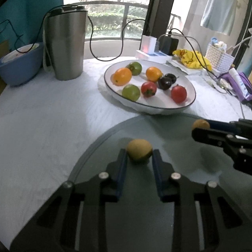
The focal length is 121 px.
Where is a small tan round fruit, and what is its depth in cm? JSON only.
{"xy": [139, 151], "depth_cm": 11.4}
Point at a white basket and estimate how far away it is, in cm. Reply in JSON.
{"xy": [220, 57], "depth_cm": 33.2}
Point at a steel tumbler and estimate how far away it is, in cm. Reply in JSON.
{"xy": [66, 41], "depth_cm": 15.6}
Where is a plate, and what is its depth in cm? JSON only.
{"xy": [165, 99], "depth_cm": 21.3}
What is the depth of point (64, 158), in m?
0.116
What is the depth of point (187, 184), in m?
0.067
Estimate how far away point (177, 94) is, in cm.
20.1
